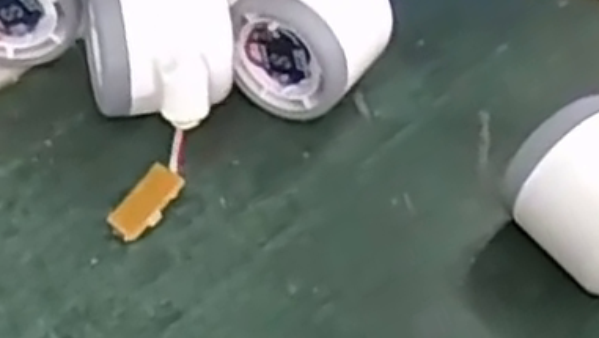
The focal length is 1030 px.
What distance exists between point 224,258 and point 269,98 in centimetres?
8.2

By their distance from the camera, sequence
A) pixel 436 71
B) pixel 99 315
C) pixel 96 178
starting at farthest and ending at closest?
1. pixel 436 71
2. pixel 96 178
3. pixel 99 315

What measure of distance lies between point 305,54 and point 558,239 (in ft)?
0.406

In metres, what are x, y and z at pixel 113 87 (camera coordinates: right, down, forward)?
(-0.074, -0.033, 0.409)

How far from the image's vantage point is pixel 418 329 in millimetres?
380

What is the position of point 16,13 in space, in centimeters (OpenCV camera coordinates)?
(-11.9, -6.6, 43.1)

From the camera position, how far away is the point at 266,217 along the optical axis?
412 millimetres

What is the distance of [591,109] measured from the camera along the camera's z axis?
0.389m

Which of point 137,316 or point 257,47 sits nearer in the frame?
point 137,316

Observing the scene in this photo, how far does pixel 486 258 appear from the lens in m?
0.405

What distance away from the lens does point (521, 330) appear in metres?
0.384

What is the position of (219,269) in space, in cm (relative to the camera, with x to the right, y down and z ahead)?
(-3.0, 3.8, 39.1)

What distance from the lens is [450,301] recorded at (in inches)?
15.33

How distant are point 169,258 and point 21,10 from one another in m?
0.127

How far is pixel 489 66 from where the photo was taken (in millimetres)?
481

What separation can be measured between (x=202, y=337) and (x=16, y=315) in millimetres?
67

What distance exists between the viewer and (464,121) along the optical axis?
1.499 feet

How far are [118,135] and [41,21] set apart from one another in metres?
0.060

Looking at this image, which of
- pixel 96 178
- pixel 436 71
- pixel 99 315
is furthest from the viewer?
pixel 436 71

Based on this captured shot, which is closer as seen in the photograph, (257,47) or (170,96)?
(170,96)

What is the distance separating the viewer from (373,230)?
0.411 meters

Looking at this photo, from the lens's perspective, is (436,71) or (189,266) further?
(436,71)

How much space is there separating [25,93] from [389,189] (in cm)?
16.1
